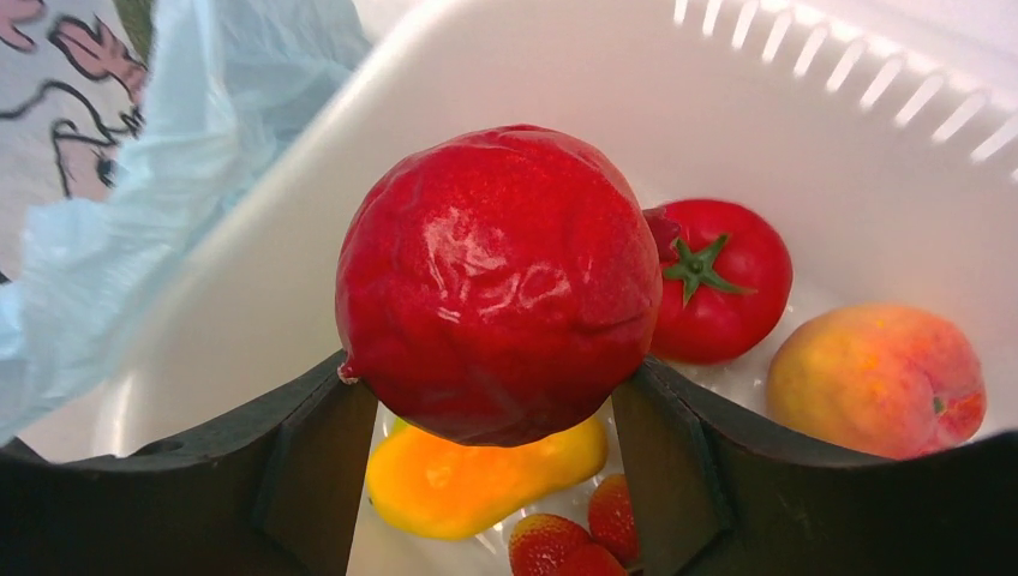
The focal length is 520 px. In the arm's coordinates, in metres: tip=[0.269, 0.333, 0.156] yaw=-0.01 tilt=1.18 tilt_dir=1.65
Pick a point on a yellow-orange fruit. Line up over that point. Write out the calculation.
Yellow-orange fruit: at (481, 481)
Going straight down, the gripper lands at: (494, 351)
Offset right in the picture: about -0.028 m
Offset up in the picture: about -0.041 m
Picture right, in the arm's axes = (cos(yaw), sin(yaw)) = (cos(-0.01), sin(-0.01)) = (1.000, -0.010)
Picture up, in the arm's axes = (-sin(yaw), cos(yaw)) = (0.010, 1.000)
Move = offset right * picture right + offset up * picture up = -0.028 * (1.000, -0.010) + (-0.041) * (0.010, 1.000) = (-0.028, -0.041) m
Target = tip + move = (0.269, 0.333) + (-0.028, -0.041) = (0.241, 0.292) m
Distance to move = sqrt((-0.028)^2 + (-0.041)^2) = 0.050 m
Lined up already (within 0.02 m)? 0.050 >= 0.02, so no
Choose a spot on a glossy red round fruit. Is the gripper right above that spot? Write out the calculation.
Glossy red round fruit: at (495, 276)
Going straight down, the gripper lands at: (494, 351)
Offset right in the picture: about 0.013 m
Offset up in the picture: about 0.003 m
Picture right, in the arm's axes = (cos(yaw), sin(yaw)) = (cos(-0.01), sin(-0.01)) = (1.000, -0.010)
Picture up, in the arm's axes = (-sin(yaw), cos(yaw)) = (0.010, 1.000)
Move = offset right * picture right + offset up * picture up = 0.013 * (1.000, -0.010) + 0.003 * (0.010, 1.000) = (0.013, 0.003) m
Target = tip + move = (0.269, 0.333) + (0.013, 0.003) = (0.282, 0.336) m
Distance to move = sqrt(0.013^2 + 0.003^2) = 0.013 m
Lined up (within 0.02 m)? 0.013 < 0.02, so yes
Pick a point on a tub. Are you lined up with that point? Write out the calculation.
Tub: at (840, 133)
Going straight down, the gripper lands at: (494, 351)
Offset right in the picture: about 0.119 m
Offset up in the picture: about 0.083 m
Picture right, in the arm's axes = (cos(yaw), sin(yaw)) = (cos(-0.01), sin(-0.01)) = (1.000, -0.010)
Picture up, in the arm's axes = (-sin(yaw), cos(yaw)) = (0.010, 1.000)
Move = offset right * picture right + offset up * picture up = 0.119 * (1.000, -0.010) + 0.083 * (0.010, 1.000) = (0.120, 0.082) m
Target = tip + move = (0.269, 0.333) + (0.120, 0.082) = (0.389, 0.415) m
Distance to move = sqrt(0.120^2 + 0.082^2) = 0.145 m
Lined up (within 0.02 m)? 0.145 >= 0.02, so no
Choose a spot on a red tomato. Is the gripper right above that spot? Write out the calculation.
Red tomato: at (726, 281)
Going straight down, the gripper lands at: (494, 351)
Offset right in the picture: about 0.084 m
Offset up in the picture: about 0.043 m
Picture right, in the arm's axes = (cos(yaw), sin(yaw)) = (cos(-0.01), sin(-0.01)) = (1.000, -0.010)
Picture up, in the arm's axes = (-sin(yaw), cos(yaw)) = (0.010, 1.000)
Move = offset right * picture right + offset up * picture up = 0.084 * (1.000, -0.010) + 0.043 * (0.010, 1.000) = (0.084, 0.042) m
Target = tip + move = (0.269, 0.333) + (0.084, 0.042) = (0.353, 0.375) m
Distance to move = sqrt(0.084^2 + 0.042^2) = 0.094 m
Lined up (within 0.02 m)? 0.094 >= 0.02, so no
